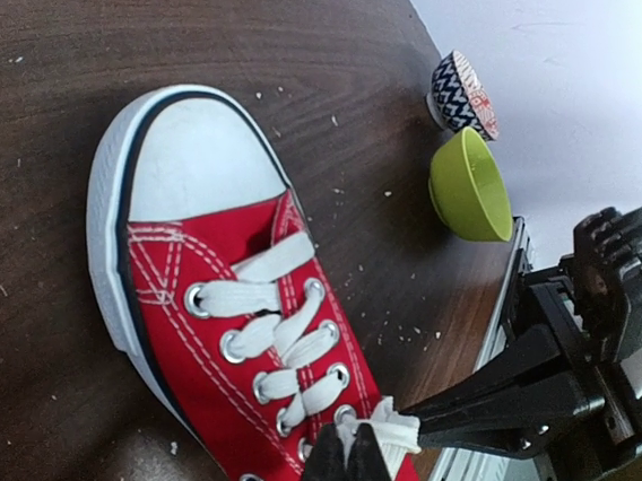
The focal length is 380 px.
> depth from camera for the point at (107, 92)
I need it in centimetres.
13.7 centimetres
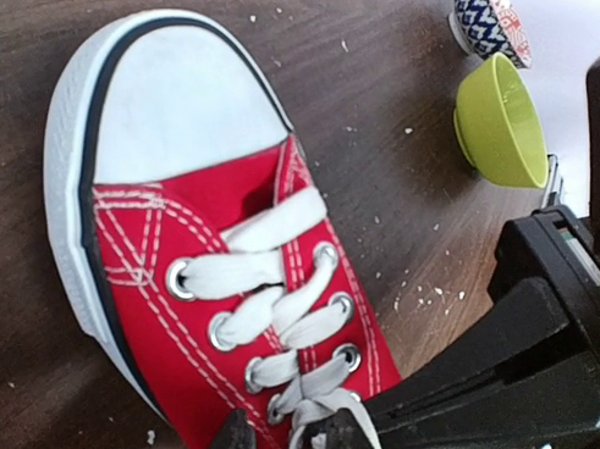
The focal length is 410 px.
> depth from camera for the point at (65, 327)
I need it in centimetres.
10.6 centimetres
